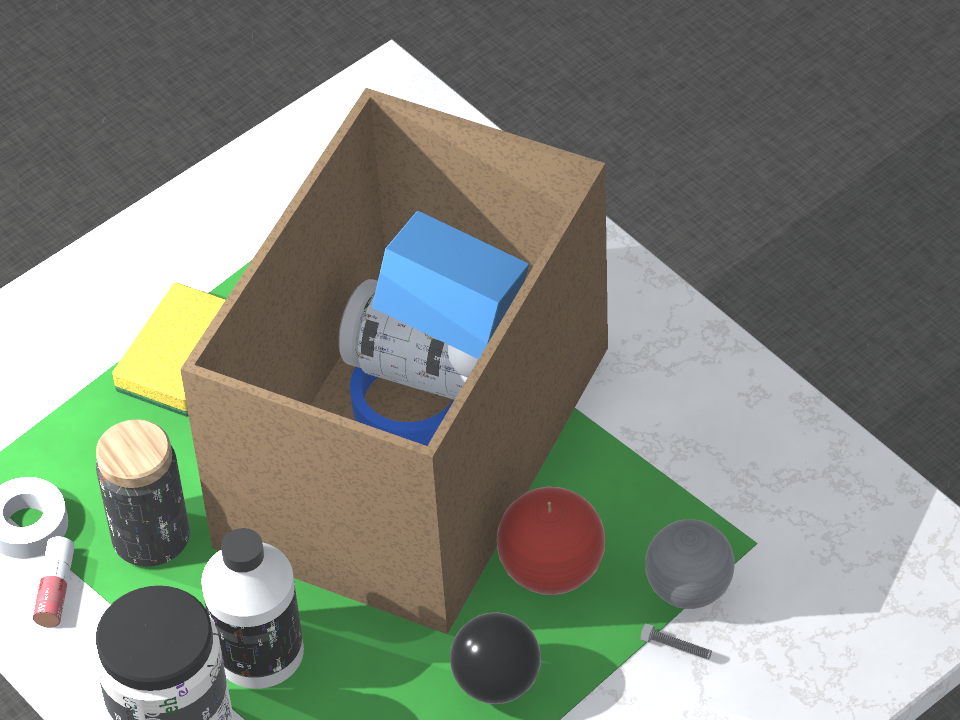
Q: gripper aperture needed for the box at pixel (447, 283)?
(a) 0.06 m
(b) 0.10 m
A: (b) 0.10 m
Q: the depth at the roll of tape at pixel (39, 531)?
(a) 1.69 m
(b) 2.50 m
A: (b) 2.50 m
